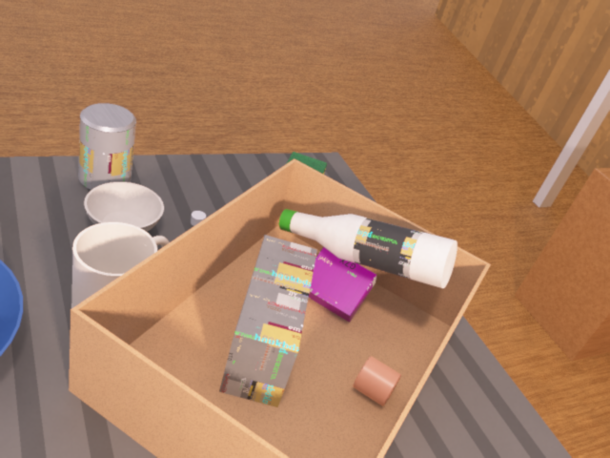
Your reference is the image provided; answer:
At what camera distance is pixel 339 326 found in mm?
789

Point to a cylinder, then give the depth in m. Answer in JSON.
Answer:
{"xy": [376, 381], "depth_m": 0.686}

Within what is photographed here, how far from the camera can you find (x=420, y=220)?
2787mm

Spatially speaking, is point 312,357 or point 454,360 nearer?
point 312,357

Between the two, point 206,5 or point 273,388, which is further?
point 206,5

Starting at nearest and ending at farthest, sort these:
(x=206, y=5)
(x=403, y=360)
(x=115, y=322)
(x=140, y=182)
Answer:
1. (x=115, y=322)
2. (x=403, y=360)
3. (x=140, y=182)
4. (x=206, y=5)

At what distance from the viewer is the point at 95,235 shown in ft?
2.257

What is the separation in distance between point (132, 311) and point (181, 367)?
0.085 metres

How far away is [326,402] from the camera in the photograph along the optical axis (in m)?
0.691

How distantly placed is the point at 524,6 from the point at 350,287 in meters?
4.127

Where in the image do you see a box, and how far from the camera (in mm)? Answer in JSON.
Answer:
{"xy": [339, 284], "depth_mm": 792}

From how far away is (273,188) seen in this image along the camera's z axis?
0.830 meters

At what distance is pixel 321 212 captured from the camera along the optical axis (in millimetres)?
868

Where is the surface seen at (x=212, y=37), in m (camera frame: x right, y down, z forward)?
(-0.583, -1.198, 3.833)

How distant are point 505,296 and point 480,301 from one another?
0.449 ft

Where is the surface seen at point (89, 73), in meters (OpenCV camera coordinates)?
(-1.090, -0.782, 3.086)

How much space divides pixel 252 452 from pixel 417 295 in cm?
40.5

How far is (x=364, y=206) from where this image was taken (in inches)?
32.58

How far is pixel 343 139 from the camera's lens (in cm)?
321.1
